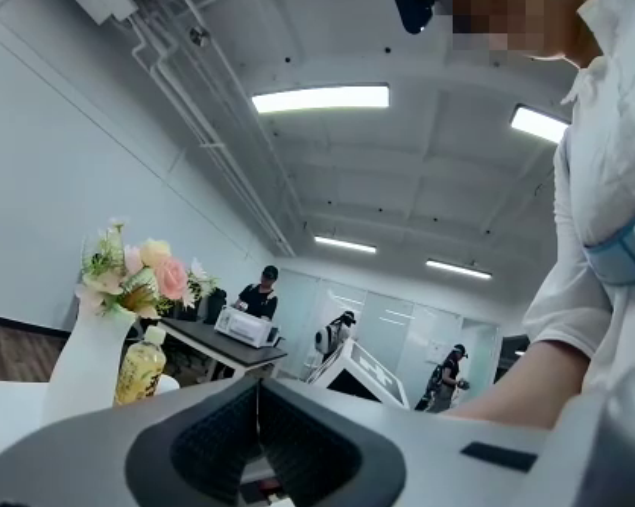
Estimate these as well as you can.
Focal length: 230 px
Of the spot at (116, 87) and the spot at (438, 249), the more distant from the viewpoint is the spot at (438, 249).
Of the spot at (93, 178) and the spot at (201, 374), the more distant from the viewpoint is the spot at (201, 374).
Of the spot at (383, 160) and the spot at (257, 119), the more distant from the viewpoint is the spot at (383, 160).
